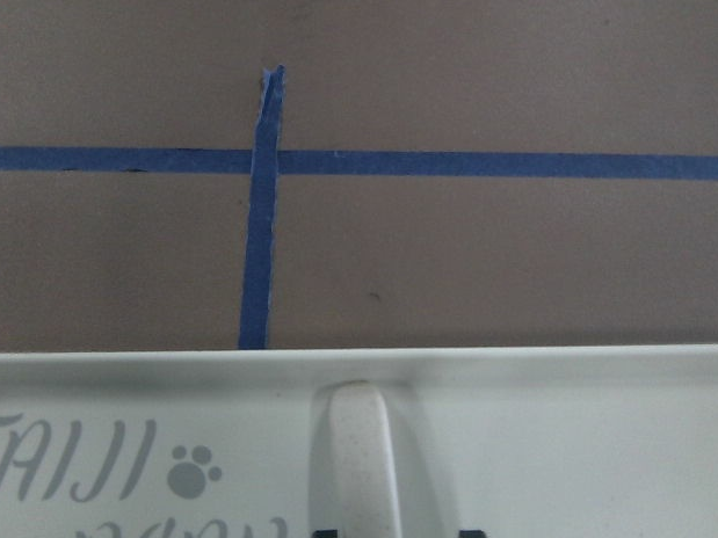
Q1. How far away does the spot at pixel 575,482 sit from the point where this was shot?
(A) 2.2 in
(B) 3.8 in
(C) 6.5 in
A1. C

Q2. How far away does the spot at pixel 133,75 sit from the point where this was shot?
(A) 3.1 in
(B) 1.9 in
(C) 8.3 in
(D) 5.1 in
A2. C

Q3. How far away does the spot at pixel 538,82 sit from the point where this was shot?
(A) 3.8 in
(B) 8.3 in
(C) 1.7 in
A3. B

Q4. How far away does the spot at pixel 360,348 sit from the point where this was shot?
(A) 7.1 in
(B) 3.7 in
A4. A

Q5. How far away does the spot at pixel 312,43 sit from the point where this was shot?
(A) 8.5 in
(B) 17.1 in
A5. A

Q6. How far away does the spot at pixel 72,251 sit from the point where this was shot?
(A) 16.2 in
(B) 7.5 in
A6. B

